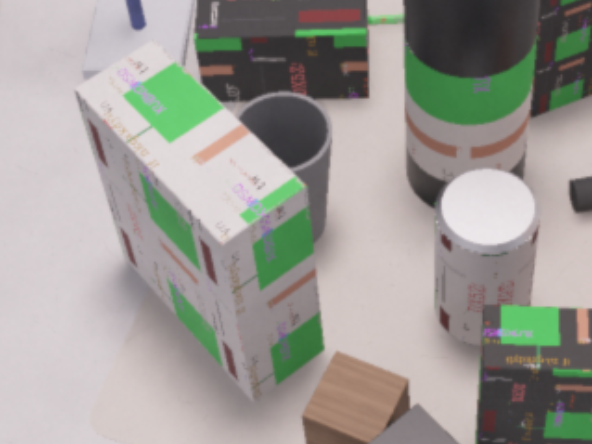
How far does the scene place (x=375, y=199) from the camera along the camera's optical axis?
1056mm

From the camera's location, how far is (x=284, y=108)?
98.9cm

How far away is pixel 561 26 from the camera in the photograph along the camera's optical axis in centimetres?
101.4

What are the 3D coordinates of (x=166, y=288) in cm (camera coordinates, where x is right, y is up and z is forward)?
(-9.0, -4.6, 98.8)

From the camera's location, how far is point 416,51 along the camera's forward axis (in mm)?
922

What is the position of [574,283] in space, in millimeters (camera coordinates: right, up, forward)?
(195, -43, 1003)

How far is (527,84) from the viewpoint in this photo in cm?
95.2

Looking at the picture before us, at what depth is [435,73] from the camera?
92.2 cm

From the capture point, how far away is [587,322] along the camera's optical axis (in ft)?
2.63

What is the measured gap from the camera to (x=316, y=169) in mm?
955

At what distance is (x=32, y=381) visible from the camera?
3.246 feet
